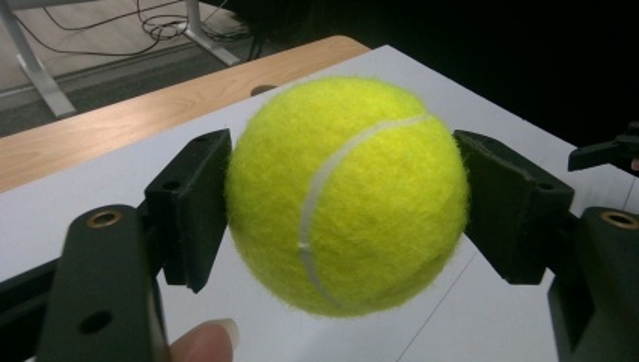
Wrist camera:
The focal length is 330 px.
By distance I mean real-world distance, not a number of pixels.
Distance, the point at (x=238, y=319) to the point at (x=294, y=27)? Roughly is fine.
Straight line: 171 cm.
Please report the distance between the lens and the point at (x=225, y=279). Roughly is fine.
Around 24 cm.
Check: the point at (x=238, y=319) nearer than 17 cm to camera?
no
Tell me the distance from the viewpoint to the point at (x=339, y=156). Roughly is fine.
Its depth is about 8 cm.
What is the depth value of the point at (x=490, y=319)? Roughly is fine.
25 cm, roughly.
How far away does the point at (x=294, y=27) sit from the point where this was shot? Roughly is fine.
It's about 168 cm away.
